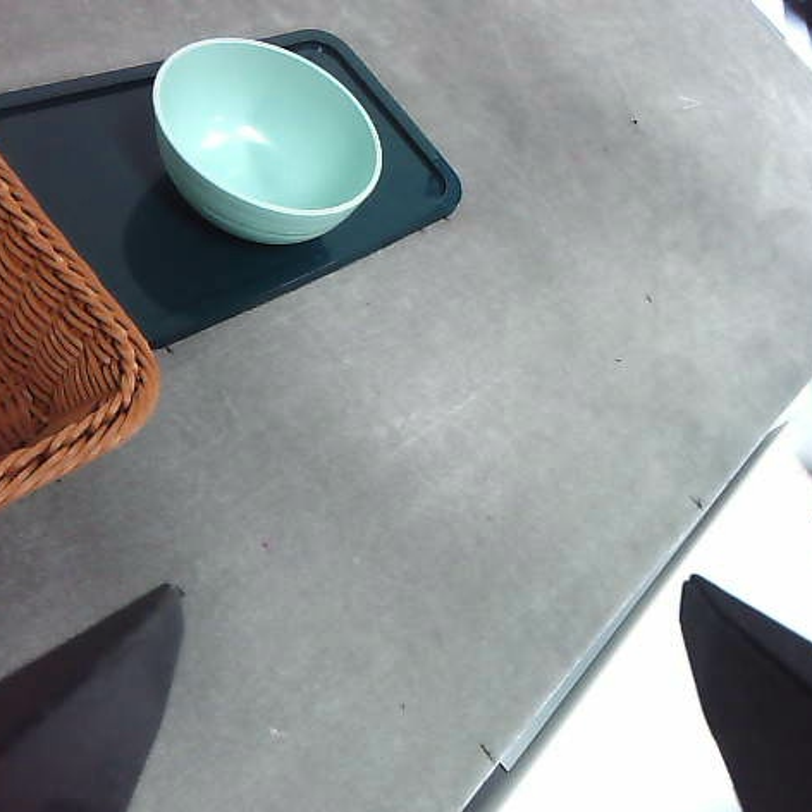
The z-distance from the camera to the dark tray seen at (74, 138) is 426 millimetres.
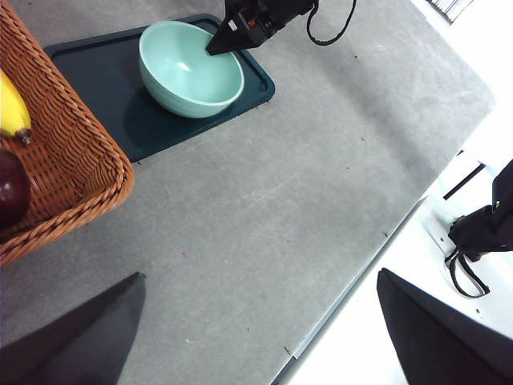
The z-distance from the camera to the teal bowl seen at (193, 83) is 469 millimetres.
